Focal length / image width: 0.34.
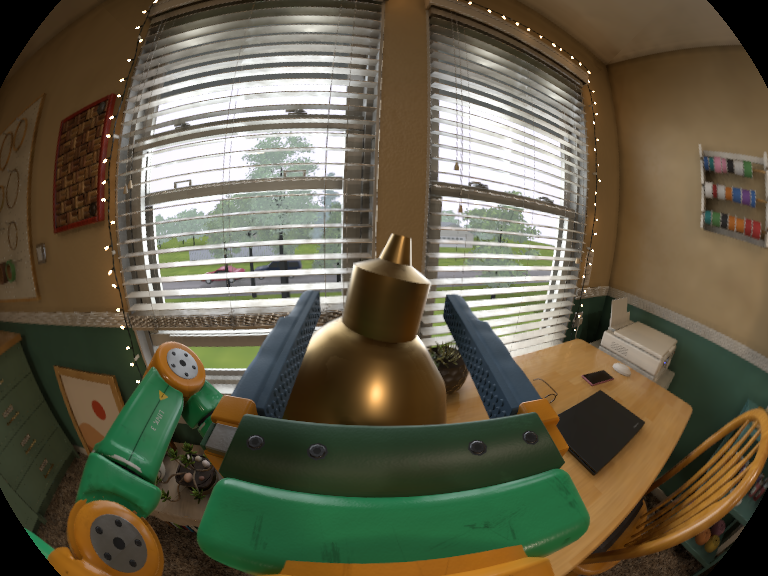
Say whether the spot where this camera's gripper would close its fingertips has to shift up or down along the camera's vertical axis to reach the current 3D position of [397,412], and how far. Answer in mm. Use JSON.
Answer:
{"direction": "down", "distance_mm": 65}

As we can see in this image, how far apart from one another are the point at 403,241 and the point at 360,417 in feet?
0.384

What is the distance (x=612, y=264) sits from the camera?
113.4 cm

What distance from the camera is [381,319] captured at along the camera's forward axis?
0.541 ft

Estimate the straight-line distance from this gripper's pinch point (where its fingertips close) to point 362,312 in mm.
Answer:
14

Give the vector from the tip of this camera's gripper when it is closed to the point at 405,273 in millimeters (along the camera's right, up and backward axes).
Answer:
(15, 20, 0)

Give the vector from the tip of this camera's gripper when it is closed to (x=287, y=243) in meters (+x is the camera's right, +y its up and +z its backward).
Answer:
(-0.264, 0.133, -0.509)

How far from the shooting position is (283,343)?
10.5 centimetres

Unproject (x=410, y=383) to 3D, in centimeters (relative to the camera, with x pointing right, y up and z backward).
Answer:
(1.7, -6.1, -15.9)

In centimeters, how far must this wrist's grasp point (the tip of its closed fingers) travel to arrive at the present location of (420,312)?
2.8

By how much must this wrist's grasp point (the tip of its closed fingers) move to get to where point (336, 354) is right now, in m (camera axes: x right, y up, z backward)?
(-0.030, -0.032, 0.006)

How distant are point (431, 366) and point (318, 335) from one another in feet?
0.282

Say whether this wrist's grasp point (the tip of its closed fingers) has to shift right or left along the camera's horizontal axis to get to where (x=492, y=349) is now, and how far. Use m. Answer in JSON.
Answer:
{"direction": "right", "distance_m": 0.048}

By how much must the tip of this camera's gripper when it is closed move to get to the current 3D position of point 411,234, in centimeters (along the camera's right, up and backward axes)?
(8.4, 17.3, -61.1)

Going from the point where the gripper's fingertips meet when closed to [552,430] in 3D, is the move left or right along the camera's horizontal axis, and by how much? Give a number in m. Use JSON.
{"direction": "right", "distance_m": 0.055}

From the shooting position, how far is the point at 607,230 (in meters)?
1.047

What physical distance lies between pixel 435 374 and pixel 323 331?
3.49 inches

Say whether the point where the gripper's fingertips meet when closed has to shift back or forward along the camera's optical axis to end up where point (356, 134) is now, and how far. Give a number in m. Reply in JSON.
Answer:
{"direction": "forward", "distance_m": 0.467}

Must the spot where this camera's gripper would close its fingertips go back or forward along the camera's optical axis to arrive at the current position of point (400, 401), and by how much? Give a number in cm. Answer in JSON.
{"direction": "back", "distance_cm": 1.8}

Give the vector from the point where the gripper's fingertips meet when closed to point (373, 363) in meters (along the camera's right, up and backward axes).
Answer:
(-0.006, -0.036, 0.011)
